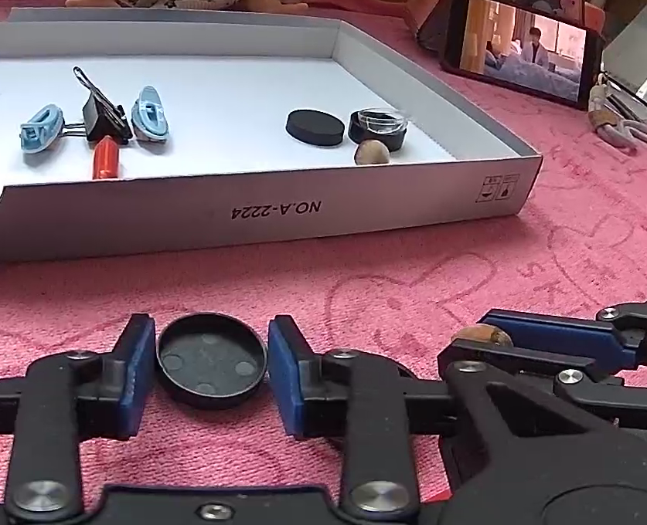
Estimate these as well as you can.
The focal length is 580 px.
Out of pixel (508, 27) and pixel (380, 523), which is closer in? pixel (380, 523)
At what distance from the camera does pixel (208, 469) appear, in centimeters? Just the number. 14.8
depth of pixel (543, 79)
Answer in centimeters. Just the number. 50.7
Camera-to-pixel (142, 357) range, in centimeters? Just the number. 12.0
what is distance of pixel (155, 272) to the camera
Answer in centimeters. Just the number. 20.4
